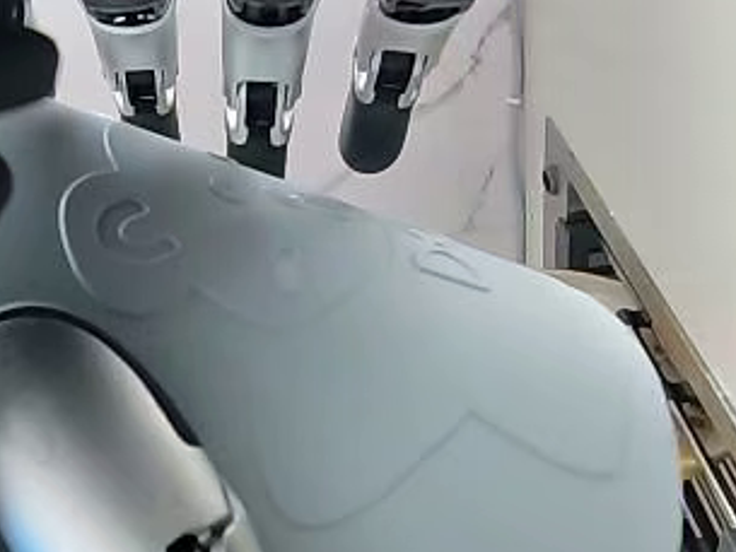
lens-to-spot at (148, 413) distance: 3.5 inches
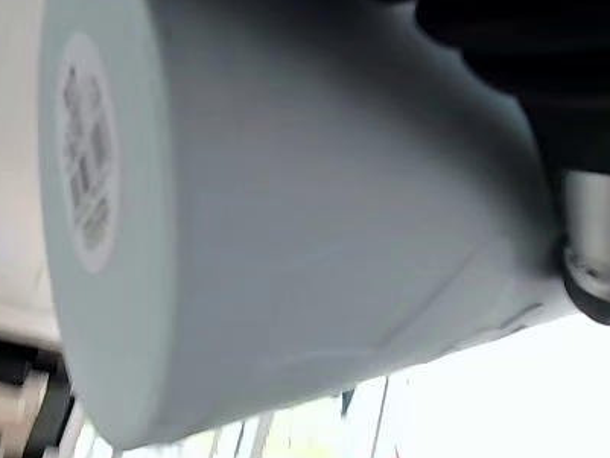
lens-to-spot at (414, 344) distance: 3.1 inches
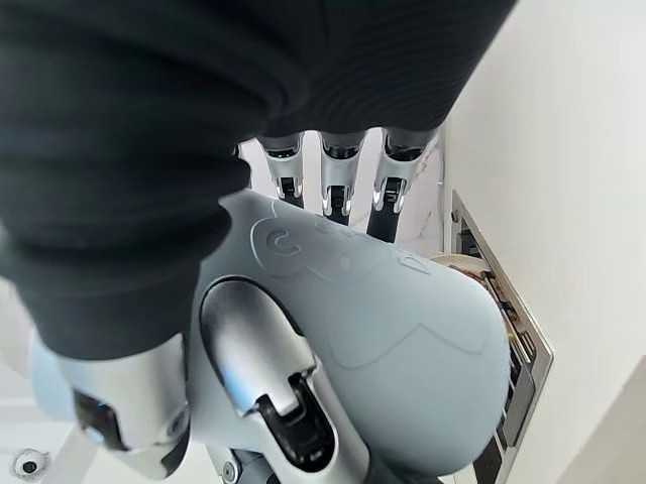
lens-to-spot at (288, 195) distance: 7.0 inches
